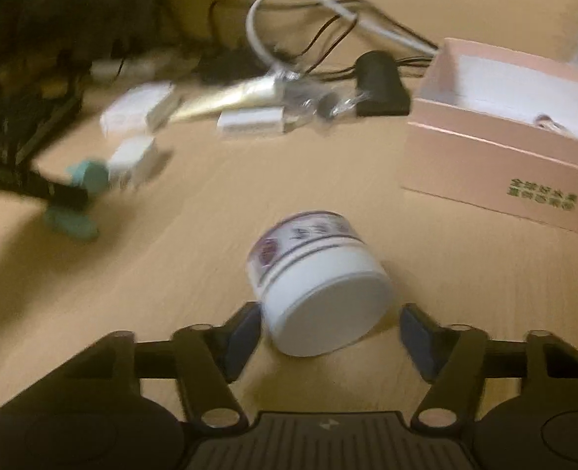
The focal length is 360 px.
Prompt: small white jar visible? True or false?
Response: true

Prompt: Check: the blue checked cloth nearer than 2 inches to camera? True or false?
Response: I can't spot any blue checked cloth.

